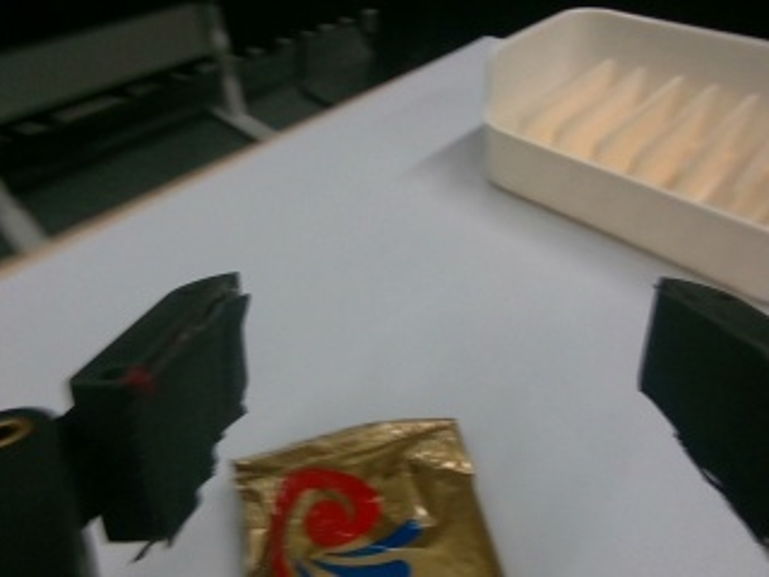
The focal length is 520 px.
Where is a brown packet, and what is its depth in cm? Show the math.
Location: (359, 498)
Endpoints: (243, 509), (474, 497)
Size in pixels = √((474 - 243)² + (509 - 497)²) = 231 px
True size ≈ 8.9 cm
Depth = focal length · true size / size in pixels = 520 · 8.9 / 231 = 20.0 cm
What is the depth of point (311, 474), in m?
0.21
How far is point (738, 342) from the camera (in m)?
0.07
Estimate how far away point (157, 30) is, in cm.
150.3
